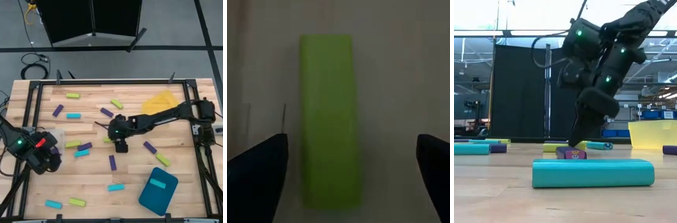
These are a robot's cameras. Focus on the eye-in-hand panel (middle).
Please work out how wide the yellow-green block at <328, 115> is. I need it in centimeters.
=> Around 2.3 centimeters across.
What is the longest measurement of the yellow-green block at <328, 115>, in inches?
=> Probably 2.9 inches.
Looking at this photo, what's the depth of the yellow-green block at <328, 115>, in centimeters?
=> Around 10.6 centimeters.
